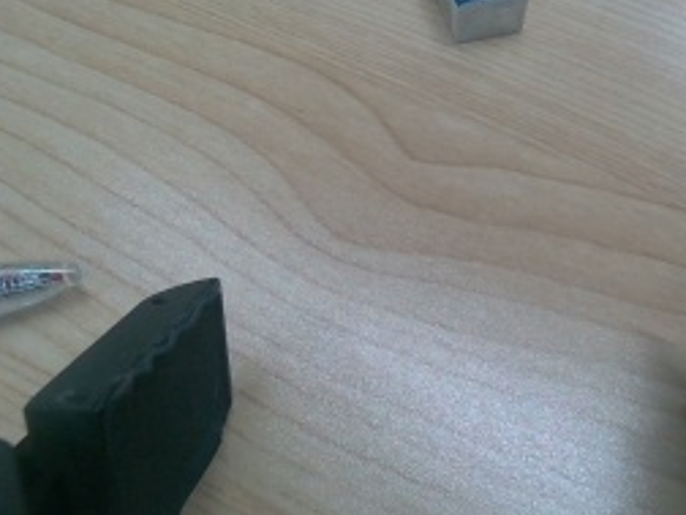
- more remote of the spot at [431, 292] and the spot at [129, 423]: spot at [431, 292]
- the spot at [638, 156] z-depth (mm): 123
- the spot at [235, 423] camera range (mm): 103
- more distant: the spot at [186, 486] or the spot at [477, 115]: spot at [477, 115]
